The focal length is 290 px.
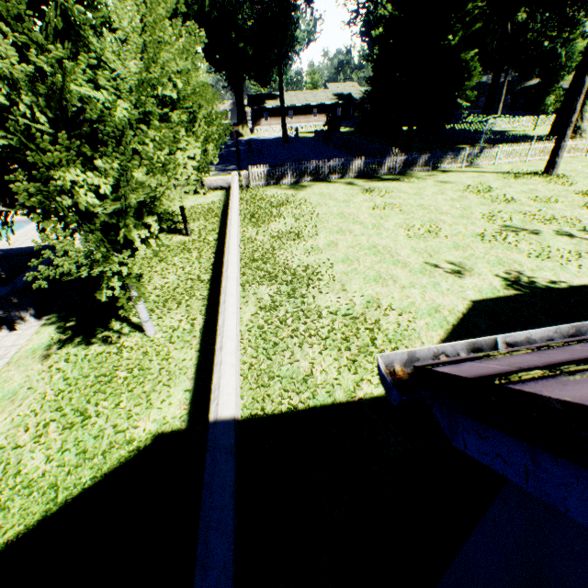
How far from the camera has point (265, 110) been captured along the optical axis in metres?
58.2

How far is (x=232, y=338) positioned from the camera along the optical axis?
220 inches

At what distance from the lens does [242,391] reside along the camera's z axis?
5469mm

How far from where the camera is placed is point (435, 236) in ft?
36.2

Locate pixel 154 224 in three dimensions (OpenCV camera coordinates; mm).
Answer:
(-2378, -1185, 5023)

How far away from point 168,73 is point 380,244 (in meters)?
8.48

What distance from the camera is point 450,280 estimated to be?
8.41 m

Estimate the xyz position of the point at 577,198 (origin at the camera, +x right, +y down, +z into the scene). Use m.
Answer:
(13.47, -4.52, 13.97)

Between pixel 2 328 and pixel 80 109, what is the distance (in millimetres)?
6148

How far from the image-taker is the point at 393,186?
704 inches

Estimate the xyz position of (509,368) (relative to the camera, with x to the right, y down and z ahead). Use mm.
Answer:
(707, 246, 965)

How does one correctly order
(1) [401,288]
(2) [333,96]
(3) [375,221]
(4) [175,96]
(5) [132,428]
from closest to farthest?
(5) [132,428] → (1) [401,288] → (4) [175,96] → (3) [375,221] → (2) [333,96]

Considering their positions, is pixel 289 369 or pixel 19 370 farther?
pixel 19 370

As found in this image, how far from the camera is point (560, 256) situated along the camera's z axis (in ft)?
30.1

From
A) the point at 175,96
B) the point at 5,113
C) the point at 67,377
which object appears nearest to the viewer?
the point at 5,113

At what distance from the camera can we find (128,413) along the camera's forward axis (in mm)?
5188

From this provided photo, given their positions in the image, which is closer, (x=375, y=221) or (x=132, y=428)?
(x=132, y=428)

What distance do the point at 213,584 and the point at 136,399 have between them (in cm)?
366

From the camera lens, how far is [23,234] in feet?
45.4

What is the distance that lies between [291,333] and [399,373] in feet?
17.6

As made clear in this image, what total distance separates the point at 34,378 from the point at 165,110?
25.9 ft

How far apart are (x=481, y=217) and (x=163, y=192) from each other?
12657 mm

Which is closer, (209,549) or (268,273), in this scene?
(209,549)
